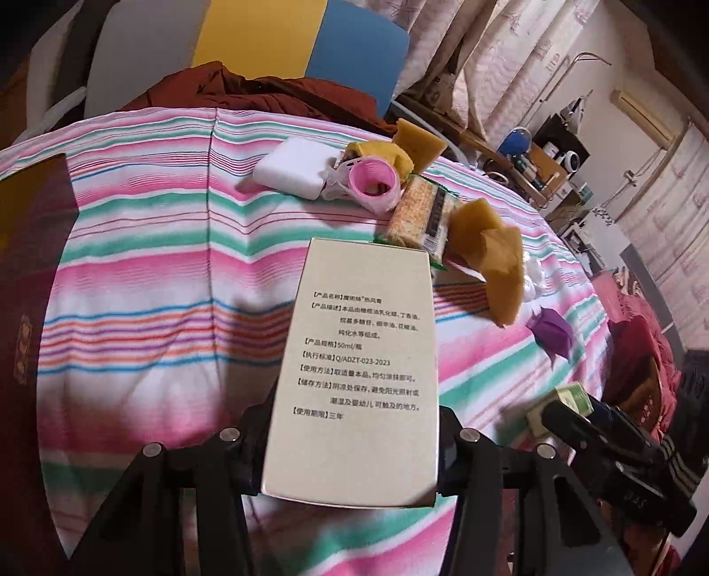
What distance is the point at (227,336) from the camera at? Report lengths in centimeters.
12.3 centimeters
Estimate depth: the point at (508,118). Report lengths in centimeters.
119.2 centimeters
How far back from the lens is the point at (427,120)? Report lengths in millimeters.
943 millimeters
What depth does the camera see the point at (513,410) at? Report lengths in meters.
0.166 meters
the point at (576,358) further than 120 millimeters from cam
yes
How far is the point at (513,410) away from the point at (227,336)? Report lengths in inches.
7.8 inches
